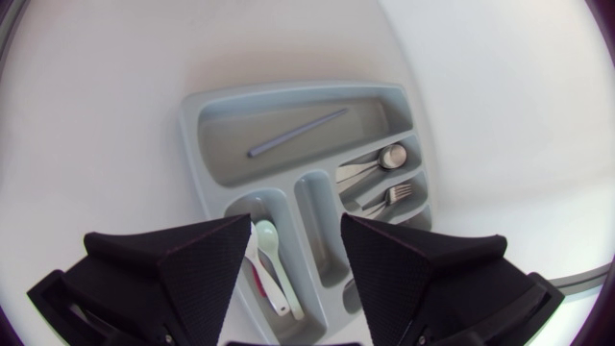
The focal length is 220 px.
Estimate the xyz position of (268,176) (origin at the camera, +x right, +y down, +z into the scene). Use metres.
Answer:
(-0.025, 0.012, 0.184)

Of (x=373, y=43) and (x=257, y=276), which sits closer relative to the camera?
(x=257, y=276)

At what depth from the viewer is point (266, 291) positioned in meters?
0.20

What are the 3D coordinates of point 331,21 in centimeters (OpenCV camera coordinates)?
(6.1, -26.5, 34.8)

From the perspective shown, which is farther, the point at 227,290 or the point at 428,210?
the point at 428,210

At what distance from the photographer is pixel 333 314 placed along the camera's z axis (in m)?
0.20

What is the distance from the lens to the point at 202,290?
6.1 cm

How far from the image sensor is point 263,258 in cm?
20.5

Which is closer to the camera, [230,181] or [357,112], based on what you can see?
[230,181]

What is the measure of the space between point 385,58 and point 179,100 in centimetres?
47.2

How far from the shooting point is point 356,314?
0.698 feet

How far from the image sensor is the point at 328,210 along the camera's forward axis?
0.721ft

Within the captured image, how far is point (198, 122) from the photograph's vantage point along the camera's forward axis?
17.1 centimetres

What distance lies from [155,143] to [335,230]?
0.636 ft

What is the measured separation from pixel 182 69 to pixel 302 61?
6.48 inches

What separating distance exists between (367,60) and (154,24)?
38.4cm

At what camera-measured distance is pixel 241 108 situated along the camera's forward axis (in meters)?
0.20

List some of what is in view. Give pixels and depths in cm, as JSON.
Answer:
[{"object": "pale spoon", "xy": [272, 256], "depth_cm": 20.4}, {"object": "fork", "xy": [399, 196], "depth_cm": 35.5}, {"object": "organizer", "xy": [193, 126], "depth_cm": 15.5}]
